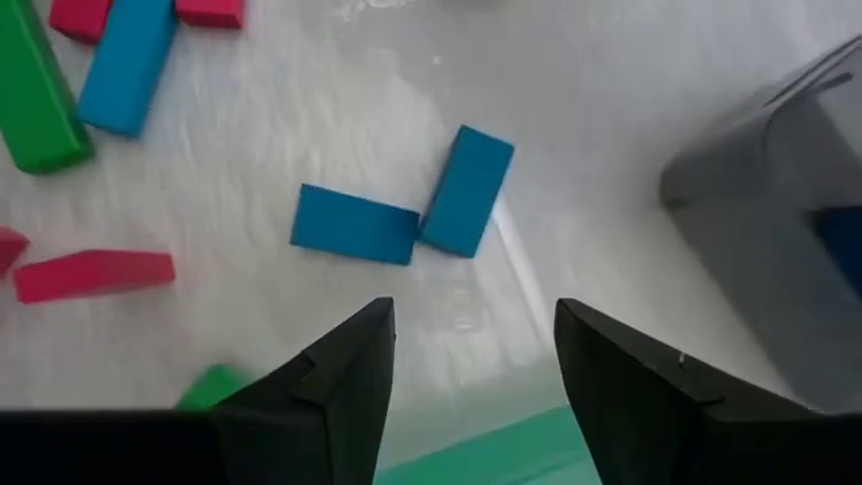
### If the blue block seen at (132, 49) were pushed to the left in the image, would it end up nearer the photo's centre?
A. yes
B. no
B

### To push the green block seen at (46, 136) off the farther of the photo's left and right edges, which side of it do I poke, left or right?
A. right
B. left
B

### Cutting away the image from the bottom up, is the green block seen at (46, 136) gone before the red block seen at (97, 271)?
A. no
B. yes
A

### Hit the green block seen at (46, 136) sideways toward the nearest side edge of the frame. Which way is that, right or left?
A. right
B. left
B

